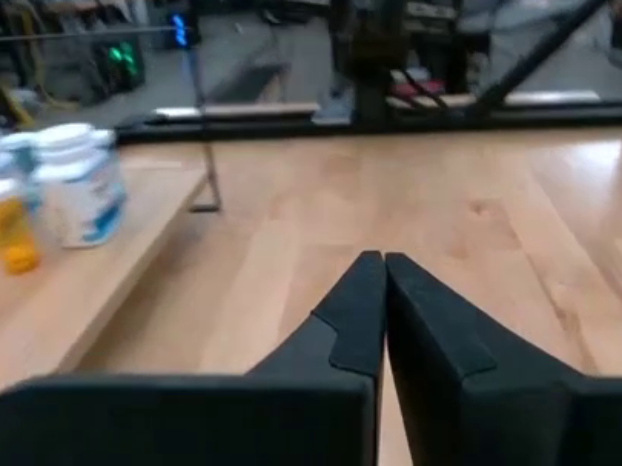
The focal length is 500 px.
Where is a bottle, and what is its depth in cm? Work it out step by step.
Location: (77, 179)
Opposite edges: (66, 124), (91, 245)
Span in pixels = √((91 − 66)² + (245 − 124)²) = 124 px
True span ≈ 8.8 cm
Distance = focal length × true span ÷ span in pixels = 500 × 8.8 ÷ 124 = 35.5 cm
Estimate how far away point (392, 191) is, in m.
0.522
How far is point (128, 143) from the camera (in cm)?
70.8
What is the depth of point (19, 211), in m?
0.331
